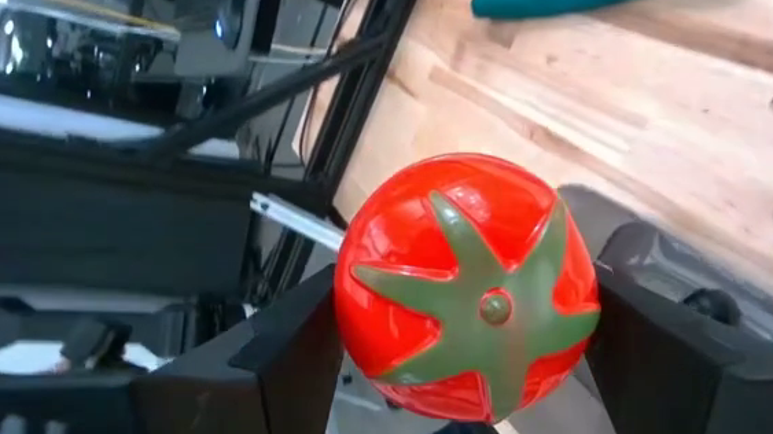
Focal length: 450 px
How far should the jaws open to grab the red tomato, in cm? Just the number.
5.0
How much distance separates the camera from the red tomato, in cm? Just the number.
7.7
